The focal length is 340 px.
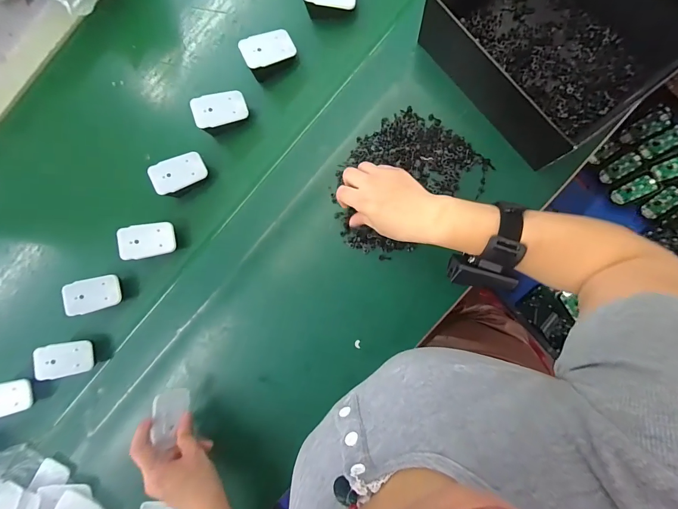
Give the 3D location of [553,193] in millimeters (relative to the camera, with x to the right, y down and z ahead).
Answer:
(266, -76, 418)

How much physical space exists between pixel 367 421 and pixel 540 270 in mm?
217

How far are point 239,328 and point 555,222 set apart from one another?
39.7 cm

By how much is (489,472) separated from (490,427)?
0.032 meters

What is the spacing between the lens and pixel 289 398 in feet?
1.539

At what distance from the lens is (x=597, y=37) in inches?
16.16

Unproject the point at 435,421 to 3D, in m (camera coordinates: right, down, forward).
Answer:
(0.069, 0.119, 0.239)

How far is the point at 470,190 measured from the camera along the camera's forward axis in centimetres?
43.2

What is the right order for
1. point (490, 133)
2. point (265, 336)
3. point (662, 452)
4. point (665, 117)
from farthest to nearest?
point (665, 117) > point (265, 336) > point (490, 133) > point (662, 452)

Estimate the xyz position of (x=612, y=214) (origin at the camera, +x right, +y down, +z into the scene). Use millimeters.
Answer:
(507, -74, 624)

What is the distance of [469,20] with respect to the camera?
429 mm

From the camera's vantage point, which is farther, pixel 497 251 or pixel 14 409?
pixel 14 409

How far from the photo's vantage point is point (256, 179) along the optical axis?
47.6 centimetres

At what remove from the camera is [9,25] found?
52.1 centimetres

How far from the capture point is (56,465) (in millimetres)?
443

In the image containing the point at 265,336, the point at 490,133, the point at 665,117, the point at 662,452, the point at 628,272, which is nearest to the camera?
the point at 662,452

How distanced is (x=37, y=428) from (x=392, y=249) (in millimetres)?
550

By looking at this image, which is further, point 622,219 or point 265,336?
point 622,219

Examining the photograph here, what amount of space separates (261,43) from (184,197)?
229 millimetres

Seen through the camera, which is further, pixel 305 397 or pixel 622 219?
pixel 622 219

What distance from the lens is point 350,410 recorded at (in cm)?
30.4

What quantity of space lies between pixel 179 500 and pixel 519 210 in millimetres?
469

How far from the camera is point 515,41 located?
0.423 metres
